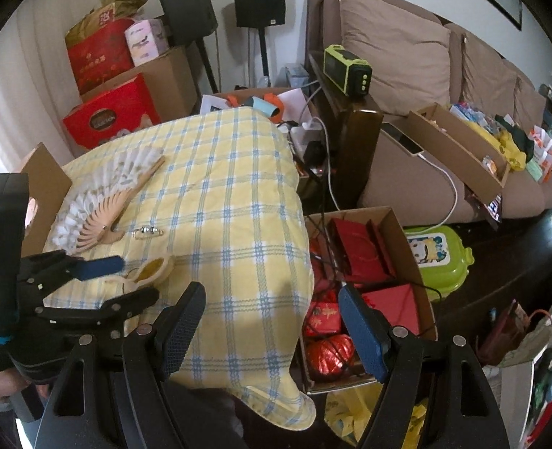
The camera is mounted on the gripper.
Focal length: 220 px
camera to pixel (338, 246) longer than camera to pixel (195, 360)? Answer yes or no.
Yes
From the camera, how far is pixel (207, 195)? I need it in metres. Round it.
0.24 m
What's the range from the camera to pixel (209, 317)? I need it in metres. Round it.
0.16 m
